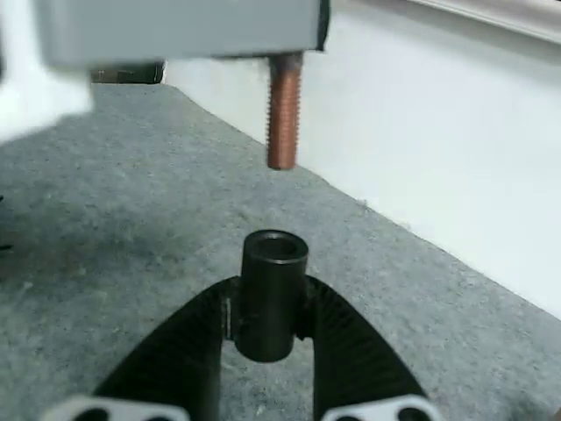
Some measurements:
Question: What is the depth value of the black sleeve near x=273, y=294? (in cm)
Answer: 11.1cm

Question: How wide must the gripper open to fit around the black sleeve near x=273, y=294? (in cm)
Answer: 2.0cm

